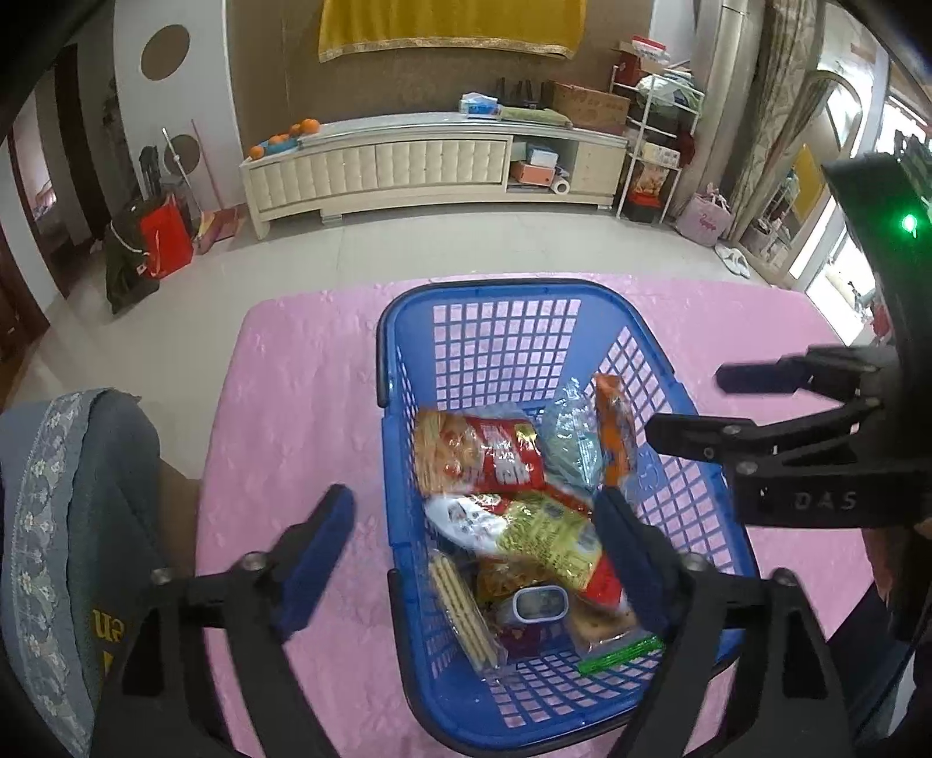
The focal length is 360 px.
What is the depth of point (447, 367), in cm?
26.1
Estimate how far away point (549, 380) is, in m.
0.293
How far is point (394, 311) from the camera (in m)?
0.209
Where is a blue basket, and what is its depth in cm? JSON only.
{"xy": [458, 346], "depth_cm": 26.2}
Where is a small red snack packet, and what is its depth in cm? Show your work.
Location: (461, 453)
Opposite edges: (476, 417), (480, 493)
Apparent size = √((480 − 476)² + (493 − 417)²) = 76 px
Real size ≈ 5.4 cm
Distance = focal length × real size ÷ apparent size = 360 × 5.4 ÷ 76 = 25.6 cm
